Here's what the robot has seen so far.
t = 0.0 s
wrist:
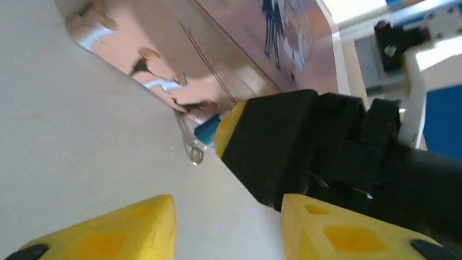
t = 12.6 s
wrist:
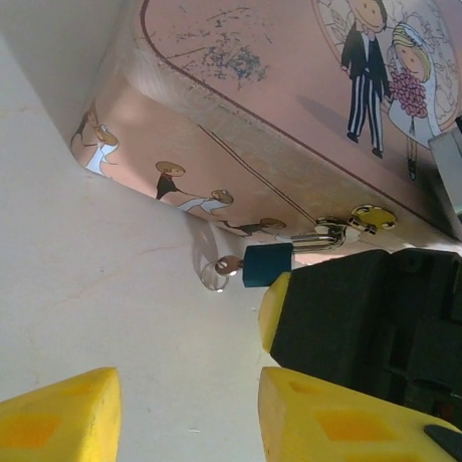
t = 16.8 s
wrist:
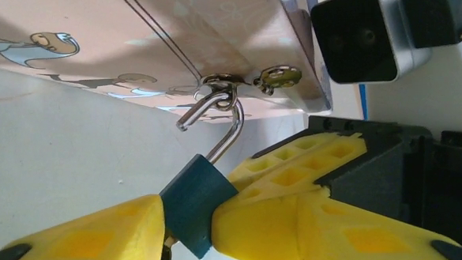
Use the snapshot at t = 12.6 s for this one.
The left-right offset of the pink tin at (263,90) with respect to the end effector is 1 in right.
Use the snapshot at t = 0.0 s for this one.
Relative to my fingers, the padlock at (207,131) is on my left.
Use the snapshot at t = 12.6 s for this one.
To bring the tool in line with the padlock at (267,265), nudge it right.
